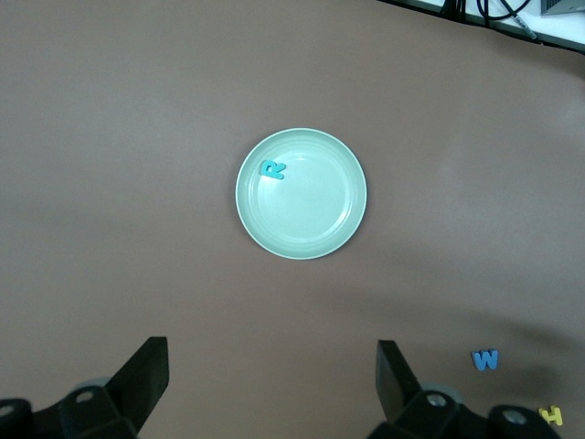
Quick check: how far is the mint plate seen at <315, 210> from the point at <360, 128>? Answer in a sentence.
The actual distance between the mint plate seen at <315, 210> and the point at <360, 128> is close to 5.8 in.
